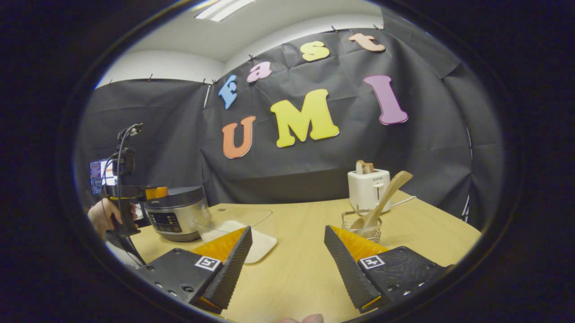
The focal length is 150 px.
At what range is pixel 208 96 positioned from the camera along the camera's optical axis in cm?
112.5

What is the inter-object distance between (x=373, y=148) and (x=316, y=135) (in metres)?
0.296

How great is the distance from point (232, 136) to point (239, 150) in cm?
14.2

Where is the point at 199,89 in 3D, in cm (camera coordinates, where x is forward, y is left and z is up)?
(106.0, 86.6, 97.6)

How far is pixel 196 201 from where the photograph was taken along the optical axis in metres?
0.415

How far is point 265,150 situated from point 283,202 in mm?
370

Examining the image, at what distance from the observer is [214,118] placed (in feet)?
3.515

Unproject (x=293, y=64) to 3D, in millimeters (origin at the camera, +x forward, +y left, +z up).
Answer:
(755, -54, 860)

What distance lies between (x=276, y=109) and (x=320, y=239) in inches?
31.75

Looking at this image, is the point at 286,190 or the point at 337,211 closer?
the point at 337,211

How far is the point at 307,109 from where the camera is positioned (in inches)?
28.54

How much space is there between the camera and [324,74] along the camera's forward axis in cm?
66.3

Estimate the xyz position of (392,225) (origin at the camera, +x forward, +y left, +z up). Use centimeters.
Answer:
(32.3, -31.3, -16.9)

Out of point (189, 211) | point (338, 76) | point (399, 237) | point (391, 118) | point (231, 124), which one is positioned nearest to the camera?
point (399, 237)

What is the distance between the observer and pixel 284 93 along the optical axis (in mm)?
790

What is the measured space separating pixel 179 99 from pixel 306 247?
152.8cm

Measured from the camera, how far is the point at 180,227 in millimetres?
356

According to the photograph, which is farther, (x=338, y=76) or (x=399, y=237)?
(x=338, y=76)

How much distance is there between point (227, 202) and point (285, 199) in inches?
20.51

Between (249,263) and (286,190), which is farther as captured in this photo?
(286,190)

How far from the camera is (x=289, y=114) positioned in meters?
0.776

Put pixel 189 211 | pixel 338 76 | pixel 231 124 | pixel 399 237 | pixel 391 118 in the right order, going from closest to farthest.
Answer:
pixel 399 237 → pixel 189 211 → pixel 391 118 → pixel 338 76 → pixel 231 124

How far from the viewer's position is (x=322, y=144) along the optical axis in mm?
706
